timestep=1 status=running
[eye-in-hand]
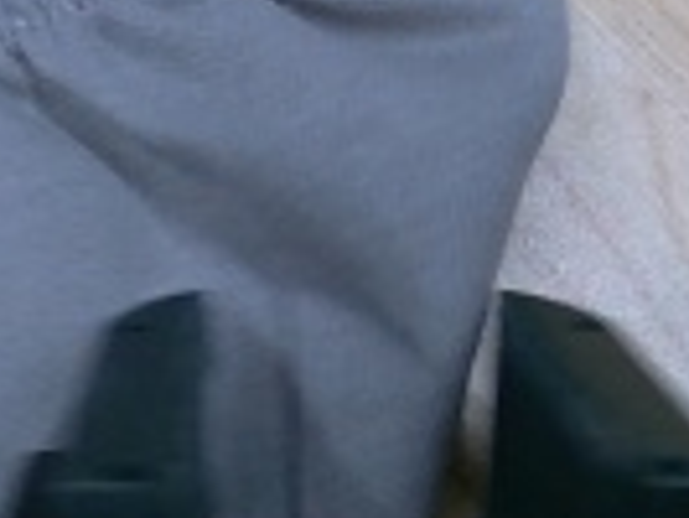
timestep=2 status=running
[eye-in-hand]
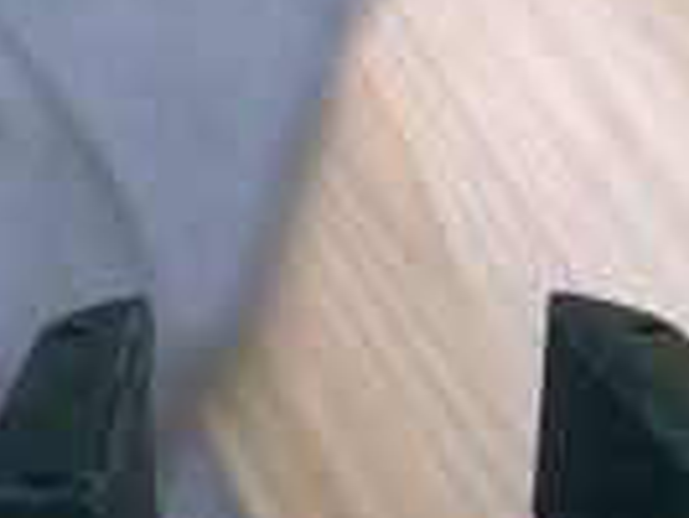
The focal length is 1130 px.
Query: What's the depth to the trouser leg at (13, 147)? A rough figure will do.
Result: The trouser leg at (13, 147) sits about 18 cm away.
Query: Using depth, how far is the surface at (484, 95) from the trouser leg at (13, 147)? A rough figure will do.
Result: 8 cm or so.
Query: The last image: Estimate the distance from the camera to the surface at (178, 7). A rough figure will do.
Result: 20 cm, roughly.
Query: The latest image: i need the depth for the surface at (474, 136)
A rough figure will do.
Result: The surface at (474, 136) sits about 18 cm away.
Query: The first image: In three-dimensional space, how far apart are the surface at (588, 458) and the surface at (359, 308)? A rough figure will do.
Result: Estimated: 3 cm.
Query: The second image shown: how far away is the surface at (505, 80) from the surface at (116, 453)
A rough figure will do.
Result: approx 13 cm
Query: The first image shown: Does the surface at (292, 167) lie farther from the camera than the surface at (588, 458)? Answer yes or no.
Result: yes
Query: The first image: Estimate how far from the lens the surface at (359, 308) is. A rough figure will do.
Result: I'd estimate 10 cm.
